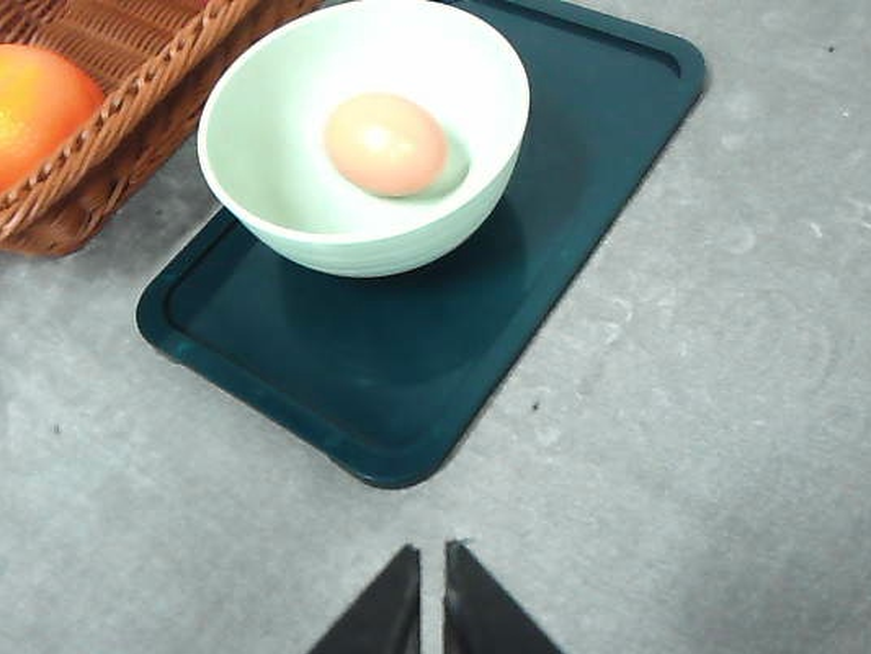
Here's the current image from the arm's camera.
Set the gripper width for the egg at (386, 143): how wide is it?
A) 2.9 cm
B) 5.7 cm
B)
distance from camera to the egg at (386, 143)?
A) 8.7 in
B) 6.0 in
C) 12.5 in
C)
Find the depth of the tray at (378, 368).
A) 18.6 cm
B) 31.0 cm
B)
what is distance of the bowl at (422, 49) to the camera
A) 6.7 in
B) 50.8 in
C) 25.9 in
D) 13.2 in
D)
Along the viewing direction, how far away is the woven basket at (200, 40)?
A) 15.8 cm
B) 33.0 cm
B)
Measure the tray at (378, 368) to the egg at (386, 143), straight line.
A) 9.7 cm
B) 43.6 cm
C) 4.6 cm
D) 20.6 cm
A)
